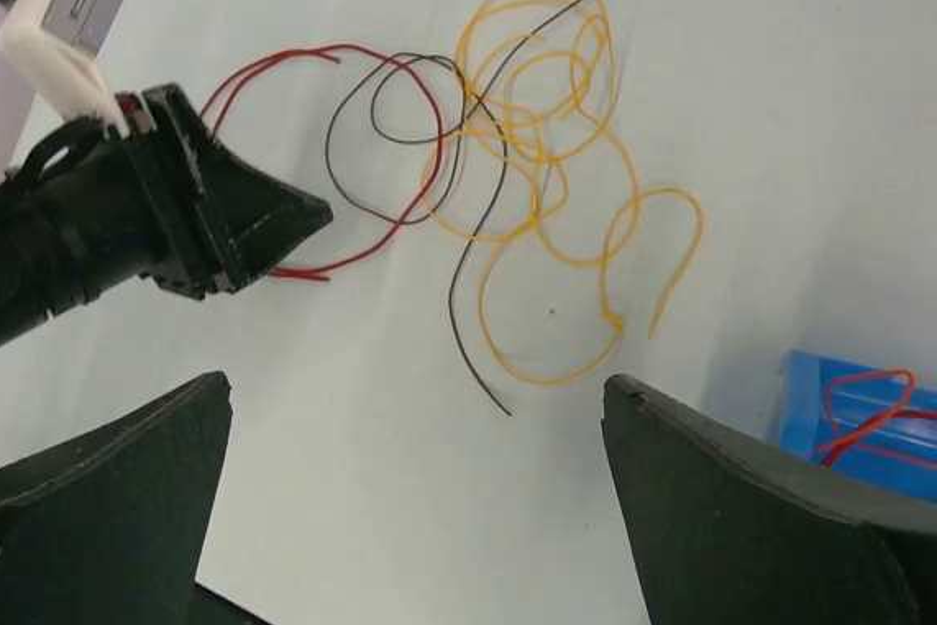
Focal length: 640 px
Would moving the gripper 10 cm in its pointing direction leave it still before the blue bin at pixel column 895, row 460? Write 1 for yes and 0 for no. 0
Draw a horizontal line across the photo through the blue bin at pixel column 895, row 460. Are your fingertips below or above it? above
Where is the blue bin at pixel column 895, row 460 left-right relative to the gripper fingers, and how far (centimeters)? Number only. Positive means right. +23.0
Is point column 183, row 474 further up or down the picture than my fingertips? down
